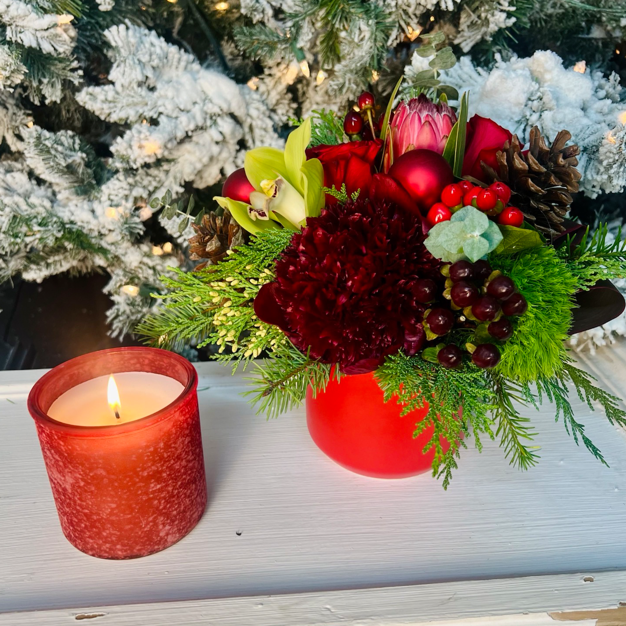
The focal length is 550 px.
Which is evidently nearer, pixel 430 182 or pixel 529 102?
pixel 430 182

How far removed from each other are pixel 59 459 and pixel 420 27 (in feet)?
2.00

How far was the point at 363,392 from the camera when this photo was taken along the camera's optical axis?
450 mm

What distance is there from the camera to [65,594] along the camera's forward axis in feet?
1.33

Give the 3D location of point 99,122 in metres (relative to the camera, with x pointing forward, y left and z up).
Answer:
(0.69, 0.27, 0.24)

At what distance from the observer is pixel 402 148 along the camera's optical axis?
43 cm

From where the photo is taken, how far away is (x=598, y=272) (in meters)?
0.38

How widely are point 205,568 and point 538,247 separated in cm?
34

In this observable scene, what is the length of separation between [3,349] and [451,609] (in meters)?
0.66

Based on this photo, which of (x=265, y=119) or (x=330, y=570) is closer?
(x=330, y=570)

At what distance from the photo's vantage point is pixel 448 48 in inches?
16.9

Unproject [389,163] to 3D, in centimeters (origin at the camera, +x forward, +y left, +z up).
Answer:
(44, -6, 12)

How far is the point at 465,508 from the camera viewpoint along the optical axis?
481 millimetres

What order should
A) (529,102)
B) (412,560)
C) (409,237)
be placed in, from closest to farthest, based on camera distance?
(409,237), (412,560), (529,102)

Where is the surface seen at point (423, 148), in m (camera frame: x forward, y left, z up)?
(0.41, -0.08, 0.12)

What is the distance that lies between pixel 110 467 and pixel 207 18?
54 centimetres

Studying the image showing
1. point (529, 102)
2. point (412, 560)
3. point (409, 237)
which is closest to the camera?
point (409, 237)

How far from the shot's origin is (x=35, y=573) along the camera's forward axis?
422mm

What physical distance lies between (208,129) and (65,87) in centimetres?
17

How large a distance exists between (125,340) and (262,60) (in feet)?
1.39

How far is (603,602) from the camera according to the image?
0.39 m

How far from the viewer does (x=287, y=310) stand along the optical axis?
36cm
